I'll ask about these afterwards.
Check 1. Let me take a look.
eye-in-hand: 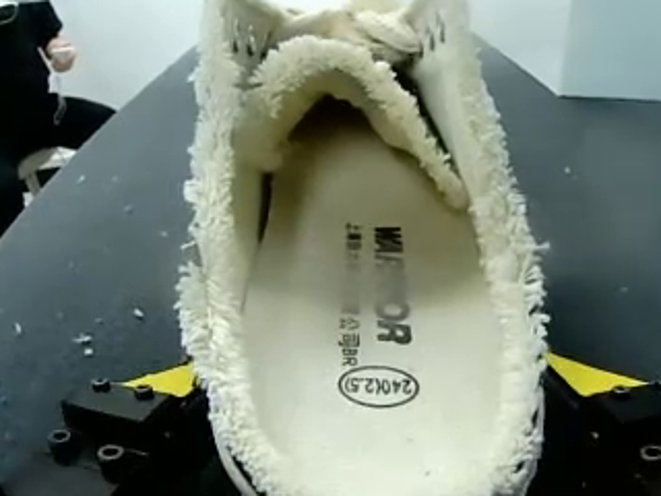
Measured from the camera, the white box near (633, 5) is 242mm away.
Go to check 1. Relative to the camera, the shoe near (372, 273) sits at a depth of 114mm.
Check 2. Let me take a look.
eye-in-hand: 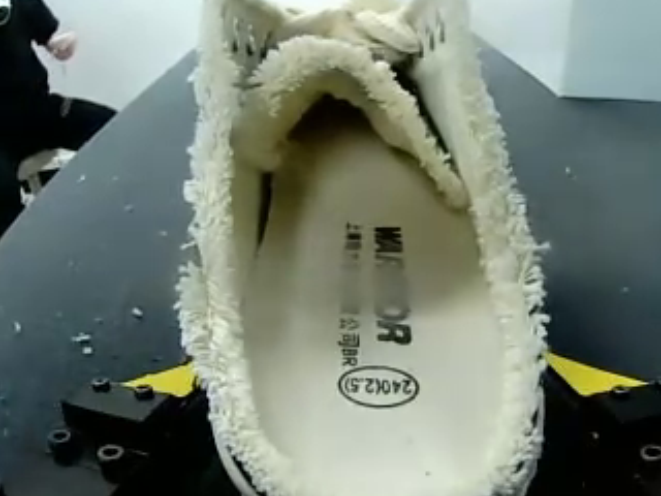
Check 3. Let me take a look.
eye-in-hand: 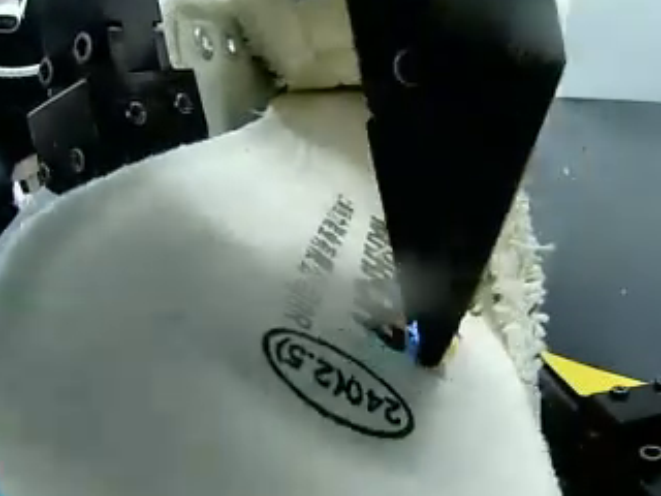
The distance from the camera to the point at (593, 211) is 180mm.
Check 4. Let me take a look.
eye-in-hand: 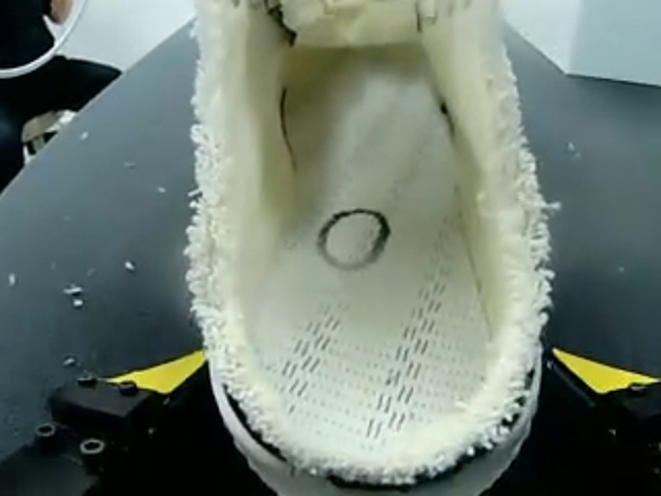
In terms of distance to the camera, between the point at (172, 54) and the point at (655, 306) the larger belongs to the point at (172, 54).
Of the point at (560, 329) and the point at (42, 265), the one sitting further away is the point at (42, 265).
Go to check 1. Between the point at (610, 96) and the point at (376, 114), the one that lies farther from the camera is the point at (610, 96).
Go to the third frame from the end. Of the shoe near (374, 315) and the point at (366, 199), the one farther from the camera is the point at (366, 199).
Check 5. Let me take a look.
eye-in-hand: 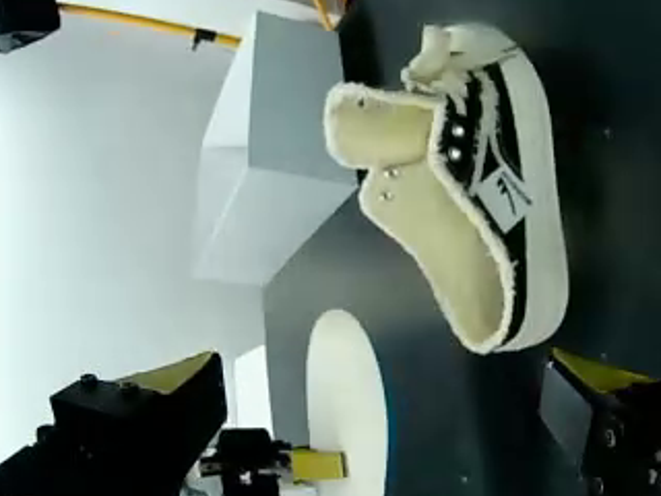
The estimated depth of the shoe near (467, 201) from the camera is 236mm.
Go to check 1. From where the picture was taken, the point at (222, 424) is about 72mm away.
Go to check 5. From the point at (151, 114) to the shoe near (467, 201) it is 1859mm.
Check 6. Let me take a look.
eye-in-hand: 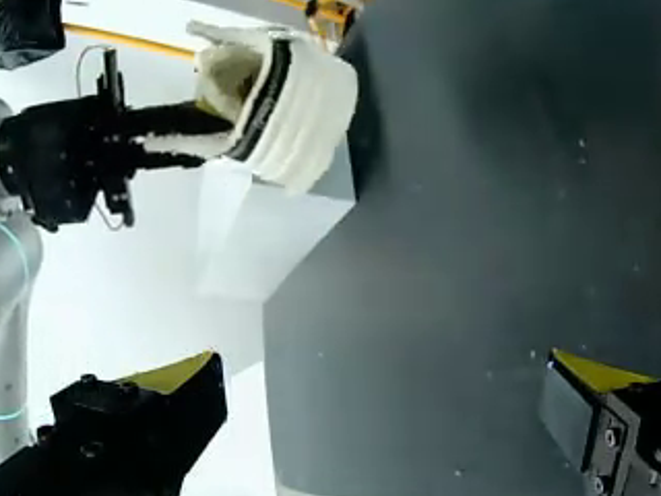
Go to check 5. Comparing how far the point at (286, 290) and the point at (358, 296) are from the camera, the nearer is the point at (358, 296).
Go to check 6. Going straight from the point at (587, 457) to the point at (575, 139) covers 263mm.
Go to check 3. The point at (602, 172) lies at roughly 208mm from the camera.
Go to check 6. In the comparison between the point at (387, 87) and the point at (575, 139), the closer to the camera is the point at (575, 139).
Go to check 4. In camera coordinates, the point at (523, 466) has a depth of 91mm.
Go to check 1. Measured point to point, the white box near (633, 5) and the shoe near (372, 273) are 324mm apart.
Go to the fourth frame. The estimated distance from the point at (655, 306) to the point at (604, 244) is 35mm.
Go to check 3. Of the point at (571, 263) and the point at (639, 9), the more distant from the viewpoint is the point at (639, 9).
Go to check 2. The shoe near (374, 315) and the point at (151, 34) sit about 1765mm from each other.
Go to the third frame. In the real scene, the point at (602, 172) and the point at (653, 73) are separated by 177mm, point to point.
